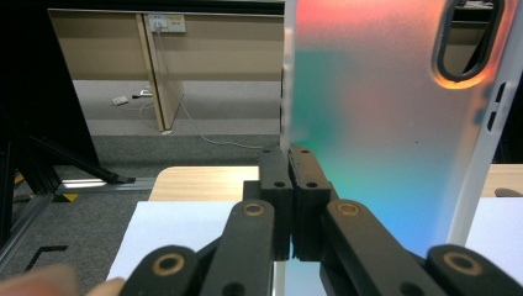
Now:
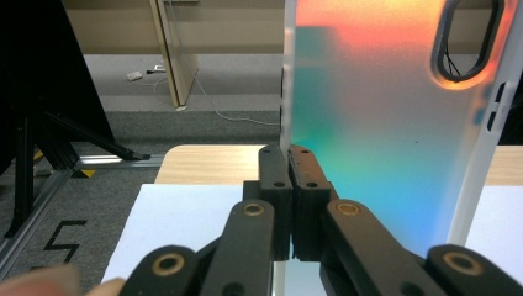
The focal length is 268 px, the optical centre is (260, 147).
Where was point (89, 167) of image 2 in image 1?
[71, 191]
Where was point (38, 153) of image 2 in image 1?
[18, 177]
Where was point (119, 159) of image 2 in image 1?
[103, 183]
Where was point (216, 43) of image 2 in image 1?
[202, 71]
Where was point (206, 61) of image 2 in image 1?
[192, 87]
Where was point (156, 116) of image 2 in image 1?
[141, 140]
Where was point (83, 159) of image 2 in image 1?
[65, 183]
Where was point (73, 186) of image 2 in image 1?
[54, 211]
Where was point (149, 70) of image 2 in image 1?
[135, 95]
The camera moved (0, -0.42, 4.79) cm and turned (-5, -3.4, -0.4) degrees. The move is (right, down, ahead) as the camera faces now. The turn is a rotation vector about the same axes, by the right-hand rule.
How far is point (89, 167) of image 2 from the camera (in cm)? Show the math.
Match in image 1: (71, 191)
Lens distortion: small
Corrected for the turn = (71, 191) rotated by (5, 3.4, 0.4) degrees = (95, 165)
Parallax in x = 95 - 89 = 6 px, too small to triangulate
Depth by eye ≈ 117.9 cm
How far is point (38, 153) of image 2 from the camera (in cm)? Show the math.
Match in image 1: (18, 177)
Lens distortion: small
Corrected for the turn = (18, 177) rotated by (5, 3.4, 0.4) degrees = (47, 151)
Parallax in x = 47 - 38 = 9 px, too small to triangulate
Depth by eye ≈ 117.2 cm
